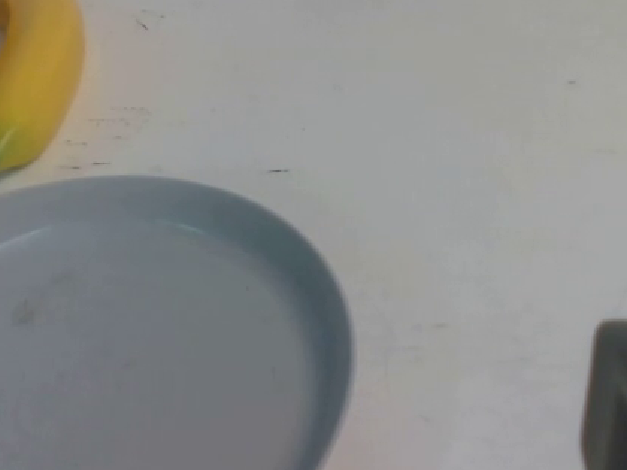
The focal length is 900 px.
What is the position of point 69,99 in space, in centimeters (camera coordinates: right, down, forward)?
(-10.5, -5.8, 38.9)

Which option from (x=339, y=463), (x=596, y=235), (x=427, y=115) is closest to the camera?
(x=339, y=463)

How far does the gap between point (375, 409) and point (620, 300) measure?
0.088 metres

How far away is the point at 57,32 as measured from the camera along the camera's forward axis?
399mm

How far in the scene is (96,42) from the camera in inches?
17.11

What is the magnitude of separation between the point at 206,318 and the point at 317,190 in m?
0.073

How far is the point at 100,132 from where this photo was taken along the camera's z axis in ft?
1.242

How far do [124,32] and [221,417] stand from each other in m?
0.240

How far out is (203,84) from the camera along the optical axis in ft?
1.314

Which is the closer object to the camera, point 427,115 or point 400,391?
point 400,391

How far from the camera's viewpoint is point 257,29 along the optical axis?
0.435 metres

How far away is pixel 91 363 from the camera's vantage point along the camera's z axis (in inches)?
11.22

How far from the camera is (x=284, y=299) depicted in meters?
0.295

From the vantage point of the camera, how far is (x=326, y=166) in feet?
1.150

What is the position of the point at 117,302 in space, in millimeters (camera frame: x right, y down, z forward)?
(-66, 22, 303)

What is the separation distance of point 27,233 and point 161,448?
0.367 ft

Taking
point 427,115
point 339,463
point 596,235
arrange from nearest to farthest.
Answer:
point 339,463 → point 596,235 → point 427,115

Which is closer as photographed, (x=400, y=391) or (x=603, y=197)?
(x=400, y=391)

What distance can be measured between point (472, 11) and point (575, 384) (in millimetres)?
225

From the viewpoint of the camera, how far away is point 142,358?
28.4cm

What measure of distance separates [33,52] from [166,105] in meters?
0.058

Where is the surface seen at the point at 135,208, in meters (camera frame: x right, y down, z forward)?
(-0.065, -0.010, 0.330)

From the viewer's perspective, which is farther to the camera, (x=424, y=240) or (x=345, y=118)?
(x=345, y=118)
